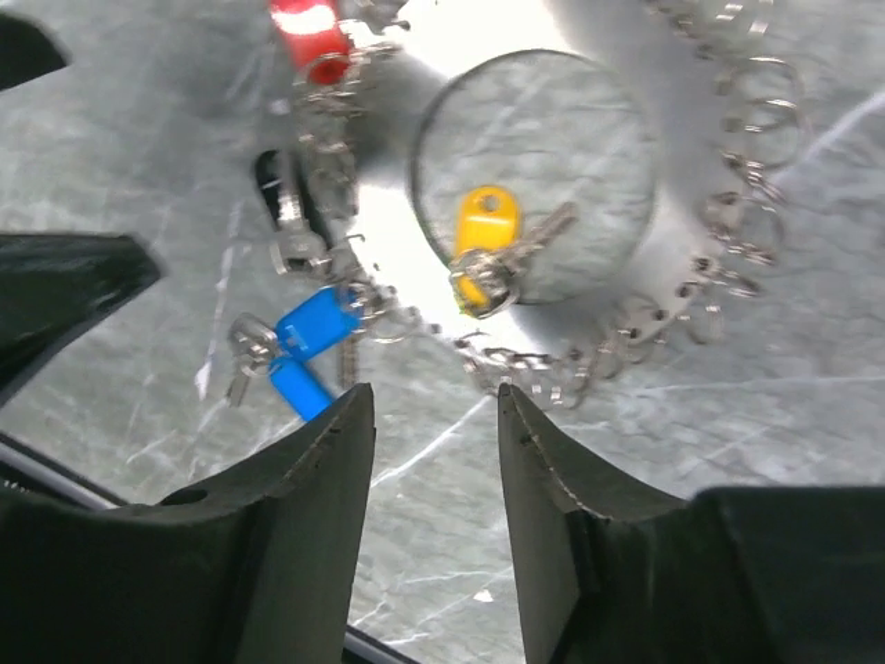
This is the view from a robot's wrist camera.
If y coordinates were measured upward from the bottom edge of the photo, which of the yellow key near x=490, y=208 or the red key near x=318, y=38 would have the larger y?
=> the red key
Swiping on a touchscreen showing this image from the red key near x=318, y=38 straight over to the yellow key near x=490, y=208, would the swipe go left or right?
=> right
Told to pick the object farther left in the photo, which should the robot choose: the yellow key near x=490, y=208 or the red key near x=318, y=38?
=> the red key
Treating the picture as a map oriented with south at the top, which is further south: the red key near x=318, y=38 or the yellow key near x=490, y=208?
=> the red key
